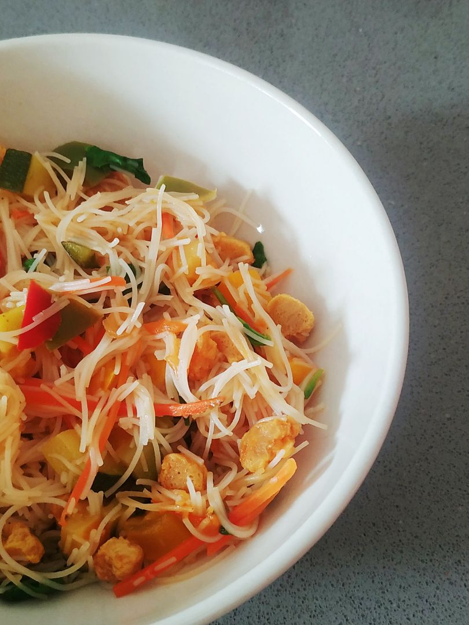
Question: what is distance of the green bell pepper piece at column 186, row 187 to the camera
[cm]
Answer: 29.3 cm

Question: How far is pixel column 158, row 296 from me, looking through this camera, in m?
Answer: 0.275 m

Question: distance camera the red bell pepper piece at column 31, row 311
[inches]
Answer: 9.9 in

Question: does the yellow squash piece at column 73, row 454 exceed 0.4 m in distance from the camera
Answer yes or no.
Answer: No

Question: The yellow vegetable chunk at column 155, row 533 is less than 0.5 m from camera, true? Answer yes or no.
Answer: Yes

